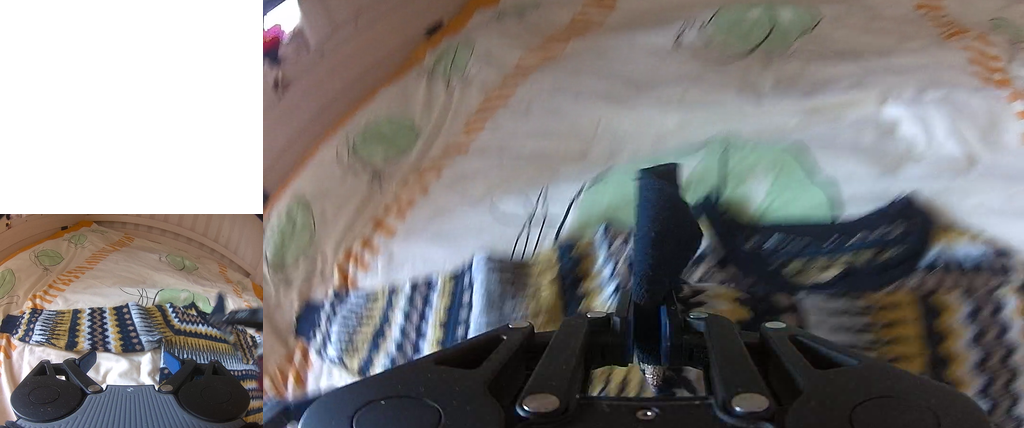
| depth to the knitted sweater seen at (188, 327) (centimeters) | 29 |
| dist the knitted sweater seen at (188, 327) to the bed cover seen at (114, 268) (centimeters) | 35 |
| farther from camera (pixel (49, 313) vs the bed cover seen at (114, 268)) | bed cover seen at (114, 268) |
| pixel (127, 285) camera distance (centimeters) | 38 |
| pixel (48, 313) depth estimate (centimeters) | 25 |
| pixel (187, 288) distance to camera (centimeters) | 44 |
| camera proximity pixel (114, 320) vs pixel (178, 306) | pixel (114, 320) |
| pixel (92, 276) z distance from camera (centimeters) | 39 |
